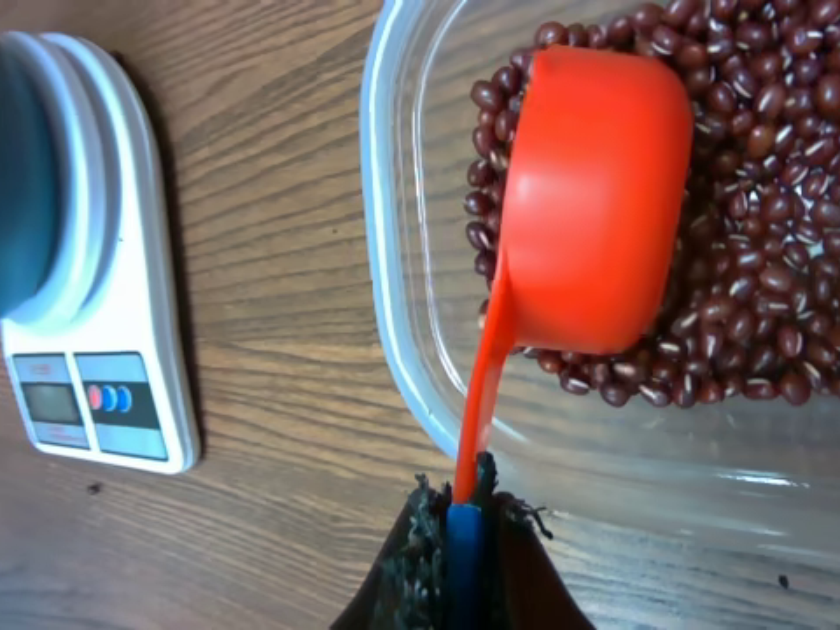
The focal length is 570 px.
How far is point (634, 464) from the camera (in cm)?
17.1
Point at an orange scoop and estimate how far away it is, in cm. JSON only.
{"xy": [602, 137], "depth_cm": 10.2}
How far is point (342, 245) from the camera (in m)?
0.222
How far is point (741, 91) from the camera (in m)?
0.123
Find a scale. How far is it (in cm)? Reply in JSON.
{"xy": [90, 335], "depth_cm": 28.2}
